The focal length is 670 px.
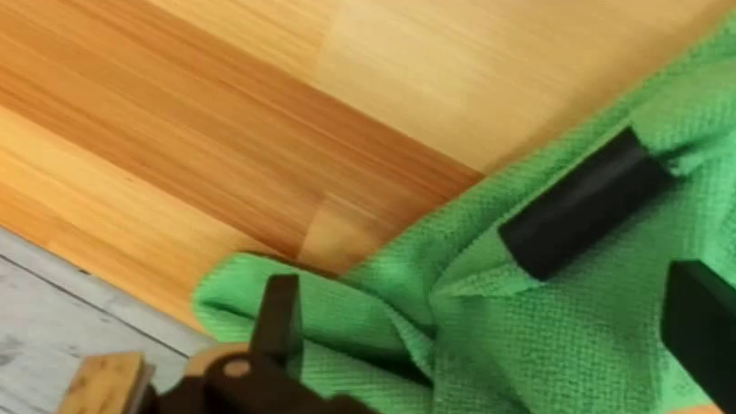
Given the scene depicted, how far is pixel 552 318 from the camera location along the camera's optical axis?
208 mm

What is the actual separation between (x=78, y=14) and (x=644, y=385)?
22.3cm

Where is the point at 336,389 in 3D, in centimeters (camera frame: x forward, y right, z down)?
(23.2, -1.1, 6.4)

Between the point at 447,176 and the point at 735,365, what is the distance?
0.364 ft

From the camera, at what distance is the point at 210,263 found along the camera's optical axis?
259 millimetres

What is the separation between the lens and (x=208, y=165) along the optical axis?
0.802 feet

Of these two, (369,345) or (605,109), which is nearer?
(605,109)

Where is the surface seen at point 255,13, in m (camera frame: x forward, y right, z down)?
(0.220, -0.037, -0.063)

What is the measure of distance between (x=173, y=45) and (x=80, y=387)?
15.3 centimetres

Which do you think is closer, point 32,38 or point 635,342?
point 635,342

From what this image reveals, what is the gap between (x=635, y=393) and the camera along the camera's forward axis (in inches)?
7.86

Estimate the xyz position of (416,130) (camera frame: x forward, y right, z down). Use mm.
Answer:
(220, 16, -25)

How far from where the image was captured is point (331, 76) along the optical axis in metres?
0.221

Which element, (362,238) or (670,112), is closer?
(670,112)

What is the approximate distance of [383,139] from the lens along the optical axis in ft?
0.734

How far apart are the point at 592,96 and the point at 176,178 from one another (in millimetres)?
148

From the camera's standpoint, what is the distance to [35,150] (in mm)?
262

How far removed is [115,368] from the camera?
10.9 centimetres

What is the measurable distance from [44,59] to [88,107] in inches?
0.88

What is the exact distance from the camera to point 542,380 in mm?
208
